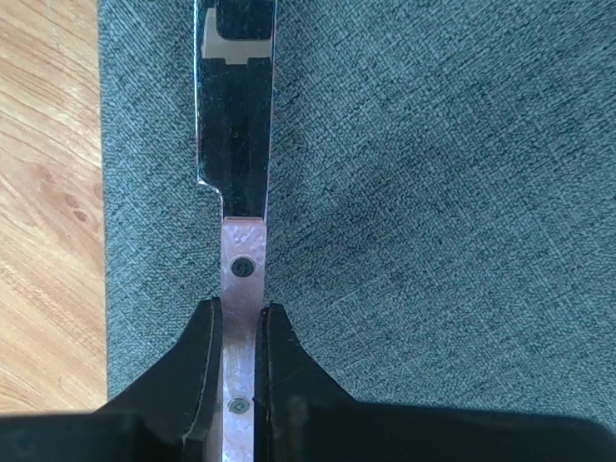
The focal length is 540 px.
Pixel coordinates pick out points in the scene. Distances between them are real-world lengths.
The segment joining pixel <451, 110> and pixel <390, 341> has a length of three inches.
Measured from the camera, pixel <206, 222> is six inches away.
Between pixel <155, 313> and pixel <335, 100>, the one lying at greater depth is pixel <155, 313>.
